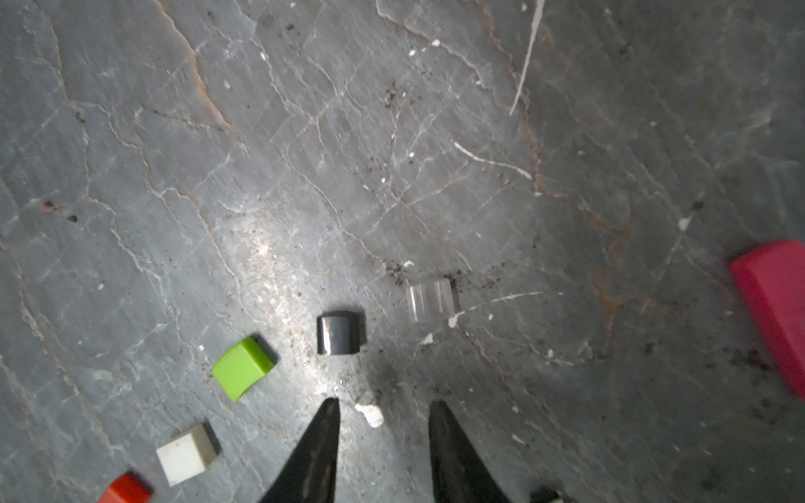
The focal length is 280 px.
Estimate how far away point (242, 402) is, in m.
0.124
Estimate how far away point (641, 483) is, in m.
0.114
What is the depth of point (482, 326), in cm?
11.5
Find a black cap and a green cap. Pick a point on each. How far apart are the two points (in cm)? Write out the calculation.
Black cap: at (336, 325), depth ≈ 11.1 cm
Green cap: at (244, 364), depth ≈ 11.5 cm
Difference across the image ≈ 4.1 cm
Depth difference = 11.5 − 11.1 = 0.4 cm
Total distance = √(difference across the image² + depth difference²) = √(4.1² + 0.4²) = 4.1 cm
